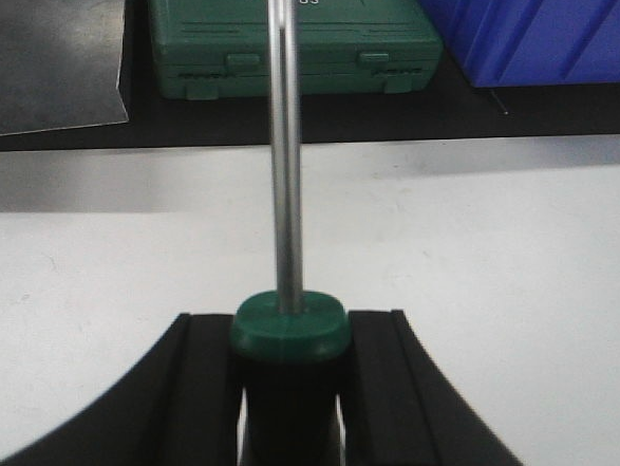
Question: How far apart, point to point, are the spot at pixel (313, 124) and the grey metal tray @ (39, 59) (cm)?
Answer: Roughly 31.7 cm

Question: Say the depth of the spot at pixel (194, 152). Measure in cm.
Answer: Roughly 61.2 cm

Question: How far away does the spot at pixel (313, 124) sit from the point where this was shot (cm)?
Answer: Roughly 64.8 cm

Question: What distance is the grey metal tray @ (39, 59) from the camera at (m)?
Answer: Roughly 0.558 m

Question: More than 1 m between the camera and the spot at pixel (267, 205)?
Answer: No

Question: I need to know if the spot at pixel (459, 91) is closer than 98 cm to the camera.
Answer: Yes

